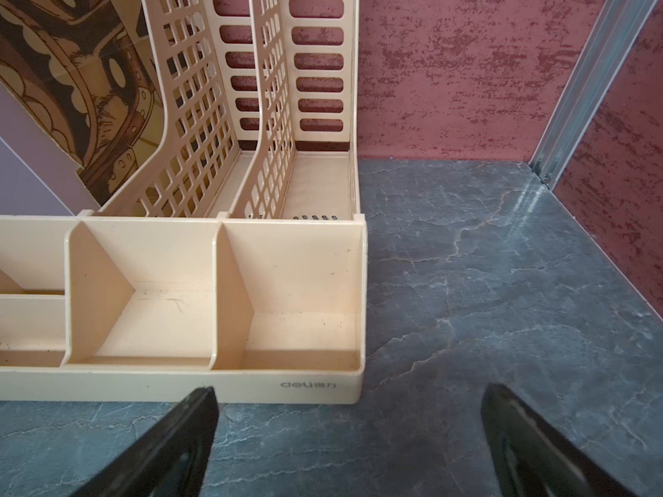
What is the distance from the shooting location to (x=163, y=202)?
248mm

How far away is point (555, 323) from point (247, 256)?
246 millimetres

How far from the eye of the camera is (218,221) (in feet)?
0.550

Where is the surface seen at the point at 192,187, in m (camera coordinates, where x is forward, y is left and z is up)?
(0.293, 0.139, 0.058)

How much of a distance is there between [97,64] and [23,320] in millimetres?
168

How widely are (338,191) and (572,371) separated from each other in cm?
27.4

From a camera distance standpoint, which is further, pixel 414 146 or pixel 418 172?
pixel 414 146

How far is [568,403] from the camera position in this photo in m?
0.184

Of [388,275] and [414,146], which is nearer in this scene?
[388,275]

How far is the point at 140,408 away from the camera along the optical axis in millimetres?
195

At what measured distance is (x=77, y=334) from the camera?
0.563 ft

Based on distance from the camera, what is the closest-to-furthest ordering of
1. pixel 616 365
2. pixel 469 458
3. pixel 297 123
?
pixel 469 458
pixel 616 365
pixel 297 123

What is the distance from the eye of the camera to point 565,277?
257mm

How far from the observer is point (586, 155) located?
1.206 feet

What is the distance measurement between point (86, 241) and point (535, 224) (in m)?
0.399

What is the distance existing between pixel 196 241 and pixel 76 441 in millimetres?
135

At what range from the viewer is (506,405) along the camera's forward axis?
0.080 metres

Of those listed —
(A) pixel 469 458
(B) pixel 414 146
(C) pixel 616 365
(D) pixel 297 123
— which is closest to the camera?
(A) pixel 469 458

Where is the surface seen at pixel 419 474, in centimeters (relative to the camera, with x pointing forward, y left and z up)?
(16.3, -5.1, -12.1)

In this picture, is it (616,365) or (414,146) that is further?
(414,146)

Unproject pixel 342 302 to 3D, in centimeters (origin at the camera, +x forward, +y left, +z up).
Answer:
(21.6, -0.9, -3.8)

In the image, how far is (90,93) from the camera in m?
0.205

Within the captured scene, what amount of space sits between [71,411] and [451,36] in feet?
1.610
